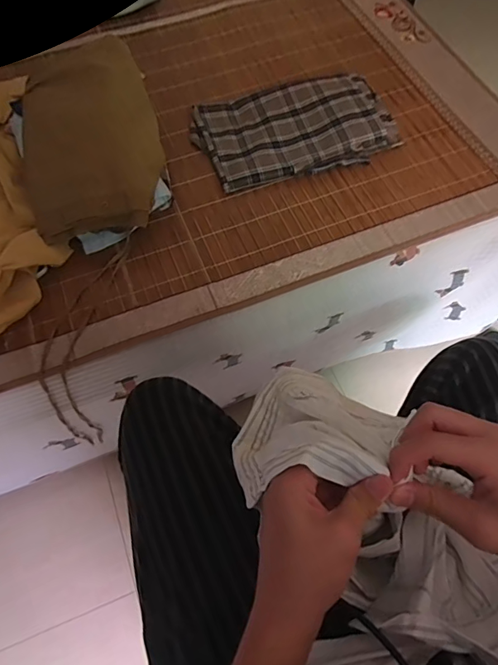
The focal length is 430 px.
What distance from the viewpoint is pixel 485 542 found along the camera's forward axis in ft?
0.966

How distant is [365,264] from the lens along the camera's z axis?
27.52 inches

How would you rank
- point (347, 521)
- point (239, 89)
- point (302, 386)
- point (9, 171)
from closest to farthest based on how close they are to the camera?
point (347, 521), point (302, 386), point (9, 171), point (239, 89)

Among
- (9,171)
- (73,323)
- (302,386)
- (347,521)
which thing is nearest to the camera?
(347,521)

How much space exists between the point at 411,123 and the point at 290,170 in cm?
27.2

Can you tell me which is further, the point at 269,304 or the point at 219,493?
the point at 269,304

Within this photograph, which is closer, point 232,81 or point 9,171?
point 9,171

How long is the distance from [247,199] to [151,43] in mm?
466

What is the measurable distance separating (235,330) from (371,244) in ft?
0.859

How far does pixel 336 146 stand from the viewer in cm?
74.3

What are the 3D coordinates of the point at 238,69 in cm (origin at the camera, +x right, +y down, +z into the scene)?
(-2.2, -54.1, 88.5)

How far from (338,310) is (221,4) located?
757mm

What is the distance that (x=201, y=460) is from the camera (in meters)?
0.493

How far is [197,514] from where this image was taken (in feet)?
1.458

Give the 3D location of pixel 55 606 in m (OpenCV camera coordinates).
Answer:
(-0.415, 0.586, 0.922)

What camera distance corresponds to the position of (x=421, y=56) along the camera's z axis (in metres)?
0.880

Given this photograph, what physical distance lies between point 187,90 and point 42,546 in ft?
3.400

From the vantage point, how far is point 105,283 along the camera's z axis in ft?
2.215

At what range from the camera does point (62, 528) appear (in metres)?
0.994

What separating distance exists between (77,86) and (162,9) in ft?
1.552

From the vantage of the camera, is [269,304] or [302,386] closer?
[302,386]

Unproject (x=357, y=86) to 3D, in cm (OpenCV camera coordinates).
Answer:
(20.1, -45.6, 79.7)

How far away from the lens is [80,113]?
2.094 ft
